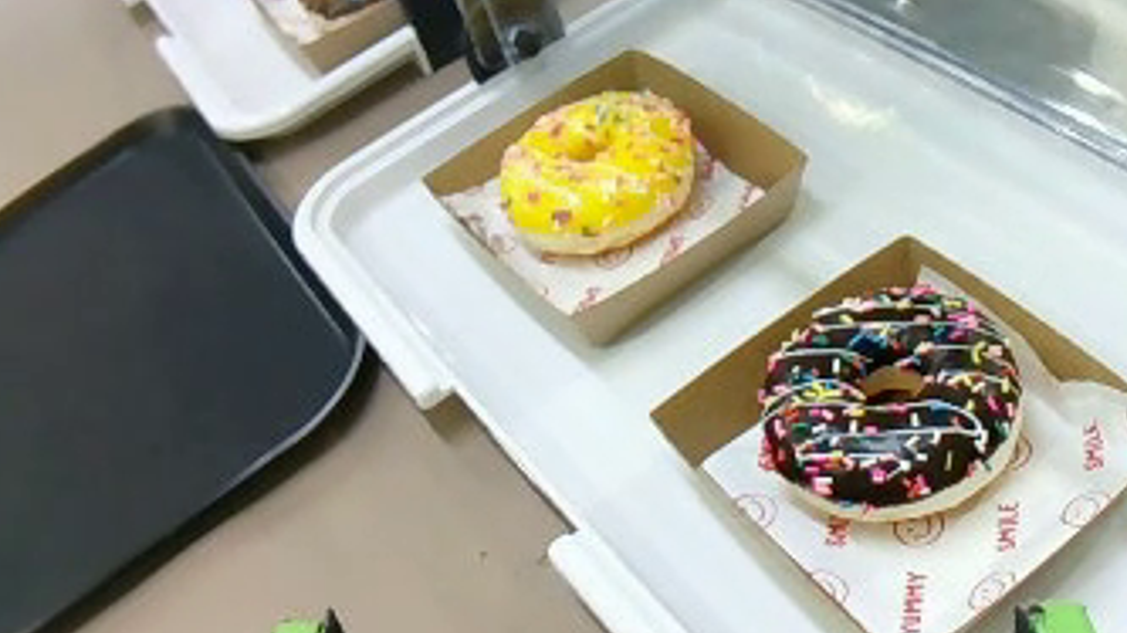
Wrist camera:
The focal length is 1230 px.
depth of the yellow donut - 518 millimetres
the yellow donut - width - 85 millimetres
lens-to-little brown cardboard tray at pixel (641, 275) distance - 513 millimetres
